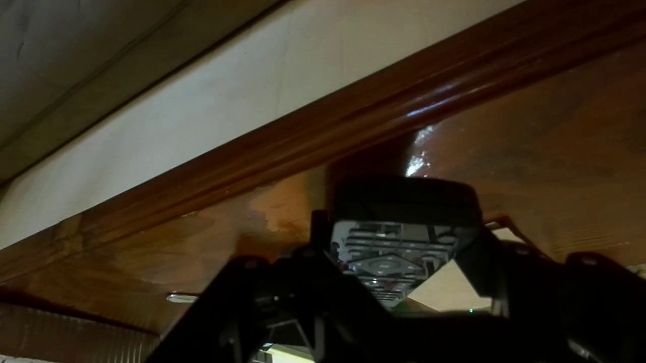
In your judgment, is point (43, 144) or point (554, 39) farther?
point (43, 144)

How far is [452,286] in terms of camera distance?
0.35m

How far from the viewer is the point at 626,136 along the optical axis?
183 millimetres

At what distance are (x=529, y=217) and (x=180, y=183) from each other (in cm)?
24.1

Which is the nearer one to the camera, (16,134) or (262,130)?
(262,130)

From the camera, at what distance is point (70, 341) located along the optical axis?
455 mm

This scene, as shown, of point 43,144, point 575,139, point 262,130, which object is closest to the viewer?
point 575,139

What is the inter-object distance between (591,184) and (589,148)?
39 millimetres

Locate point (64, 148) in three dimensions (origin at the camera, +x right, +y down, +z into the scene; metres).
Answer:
(-0.536, -0.073, 0.761)

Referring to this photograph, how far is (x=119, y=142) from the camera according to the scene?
63.0 cm

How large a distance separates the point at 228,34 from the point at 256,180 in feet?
1.38

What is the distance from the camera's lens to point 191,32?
0.56 metres

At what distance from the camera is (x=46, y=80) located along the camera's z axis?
0.62 metres

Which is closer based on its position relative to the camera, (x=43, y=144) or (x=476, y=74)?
(x=476, y=74)

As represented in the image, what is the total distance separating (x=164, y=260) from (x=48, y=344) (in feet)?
0.80

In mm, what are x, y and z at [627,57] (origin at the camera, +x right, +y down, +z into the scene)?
(119, -50, 146)

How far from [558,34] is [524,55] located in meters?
0.01

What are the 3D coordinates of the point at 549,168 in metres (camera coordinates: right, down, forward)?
(0.125, -0.009, 0.206)

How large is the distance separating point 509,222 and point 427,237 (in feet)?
0.46

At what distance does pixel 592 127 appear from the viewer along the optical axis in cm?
17.8

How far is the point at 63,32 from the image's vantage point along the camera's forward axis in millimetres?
556

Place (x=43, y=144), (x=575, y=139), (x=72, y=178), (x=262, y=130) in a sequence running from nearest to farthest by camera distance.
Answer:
(x=575, y=139), (x=262, y=130), (x=72, y=178), (x=43, y=144)

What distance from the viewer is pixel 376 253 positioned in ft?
0.53
